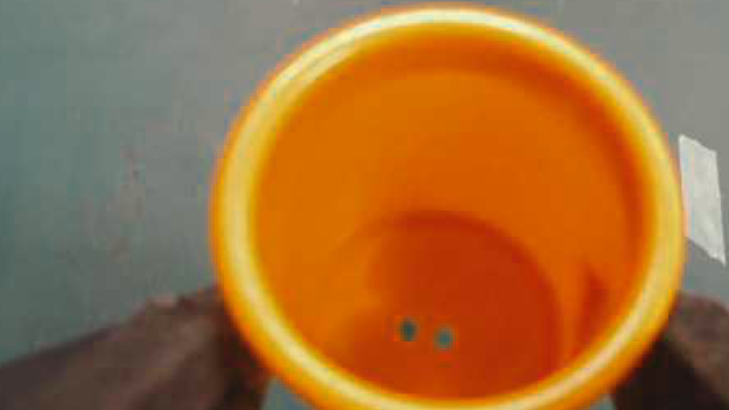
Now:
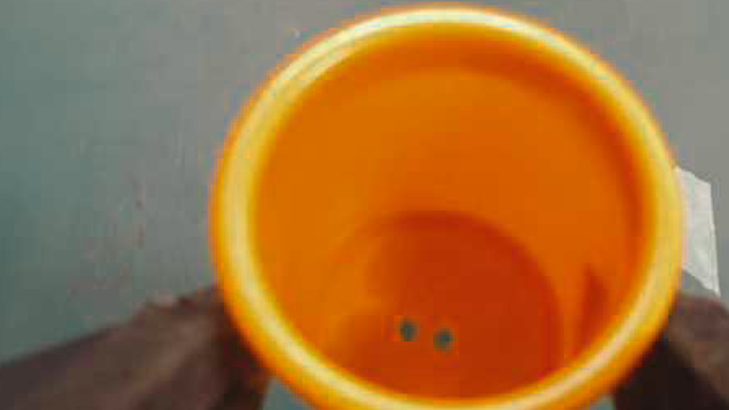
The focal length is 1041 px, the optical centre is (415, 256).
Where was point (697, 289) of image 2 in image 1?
[701, 264]
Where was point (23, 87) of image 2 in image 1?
[19, 60]
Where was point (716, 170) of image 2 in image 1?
[719, 143]
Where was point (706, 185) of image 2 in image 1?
[712, 153]
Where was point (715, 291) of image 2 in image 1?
[720, 261]
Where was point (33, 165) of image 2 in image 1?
[30, 138]
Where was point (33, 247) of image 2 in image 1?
[30, 220]
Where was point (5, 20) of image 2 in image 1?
out of view
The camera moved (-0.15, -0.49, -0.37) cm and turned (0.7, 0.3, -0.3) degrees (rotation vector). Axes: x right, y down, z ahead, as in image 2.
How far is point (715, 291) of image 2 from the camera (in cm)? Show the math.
Same point in image 1: (720, 261)
Lens distortion: small
With the camera's turn undone = (720, 261) rotated by (-0.7, -0.3, 0.3) degrees = (714, 275)
Parallax in y = 275 - 291 = -16 px
Pixels from centre = 275 - 256 = 19 px
Depth = (focal length * move down - pixels from centre * move ahead) / parallax = (1041 * (-0.49) - 19 * (-0.37)) / (-16) = (-510.09 - (-7.03)) / (-16) = -503.06 / (-16) = 31.4 cm
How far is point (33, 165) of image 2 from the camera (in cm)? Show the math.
Same point in image 1: (30, 138)
Lens distortion: small
With the camera's turn undone = (30, 138) rotated by (-0.7, -0.3, 0.3) degrees = (25, 149)
Parallax in y = 149 - 165 = -16 px
Pixels from centre = 149 - 256 = -107 px
Depth = (focal length * move down - pixels from centre * move ahead) / parallax = (1041 * (-0.49) - (-107) * (-0.37)) / (-16) = (-510.09 - 39.59) / (-16) = -549.68 / (-16) = 34.4 cm
